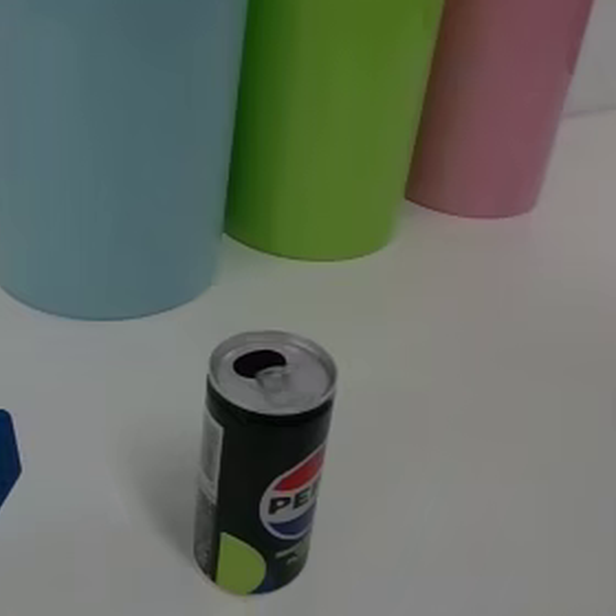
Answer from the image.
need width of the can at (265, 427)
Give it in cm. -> 4.9 cm.
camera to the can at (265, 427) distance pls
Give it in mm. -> 329 mm.
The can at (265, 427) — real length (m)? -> 0.111 m.
